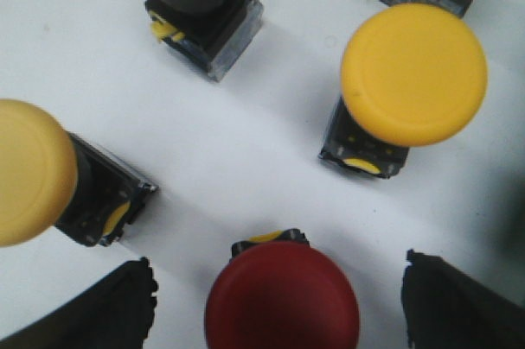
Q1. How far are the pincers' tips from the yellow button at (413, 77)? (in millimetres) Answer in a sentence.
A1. Measured from the fingertips, the yellow button at (413, 77) is 72mm away.

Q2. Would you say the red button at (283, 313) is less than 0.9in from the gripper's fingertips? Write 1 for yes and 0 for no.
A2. 1

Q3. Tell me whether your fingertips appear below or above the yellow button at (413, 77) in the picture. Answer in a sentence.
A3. The fingertips appear below the yellow button at (413, 77) in the picture.

